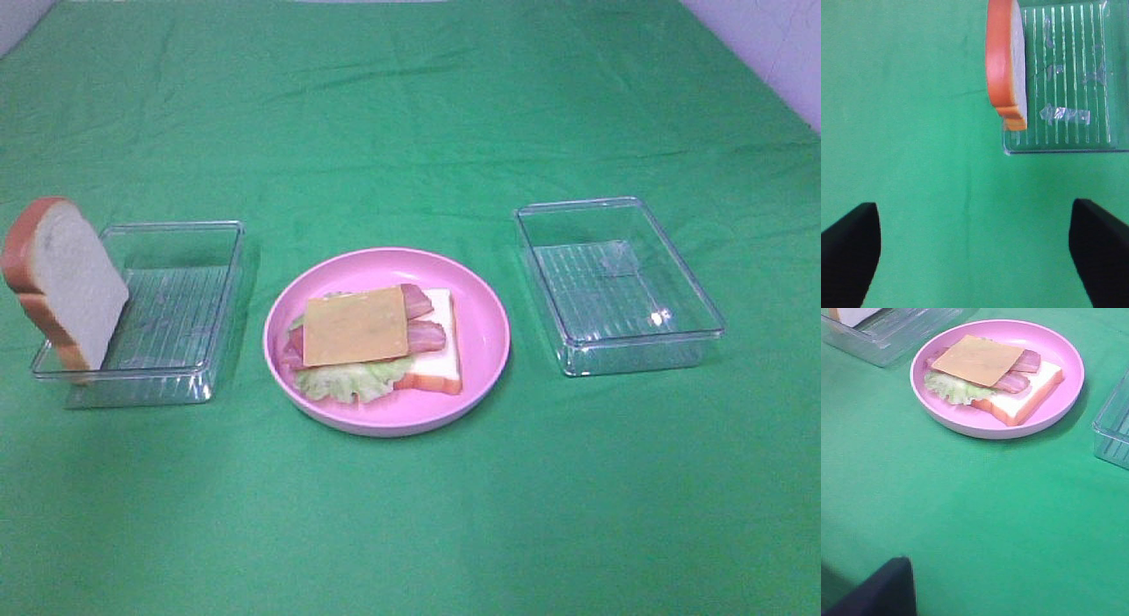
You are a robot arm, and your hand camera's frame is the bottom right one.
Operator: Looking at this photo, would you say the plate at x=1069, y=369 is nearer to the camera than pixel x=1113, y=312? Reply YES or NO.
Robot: YES.
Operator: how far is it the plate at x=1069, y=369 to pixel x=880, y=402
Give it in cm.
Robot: 23.0 centimetres.
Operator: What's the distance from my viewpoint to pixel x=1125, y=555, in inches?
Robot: 14.9 inches.
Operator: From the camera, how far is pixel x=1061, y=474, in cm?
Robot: 44.5 centimetres.
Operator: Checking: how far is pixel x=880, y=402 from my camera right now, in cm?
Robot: 53.1 centimetres.
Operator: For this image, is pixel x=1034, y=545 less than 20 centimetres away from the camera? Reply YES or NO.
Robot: NO.
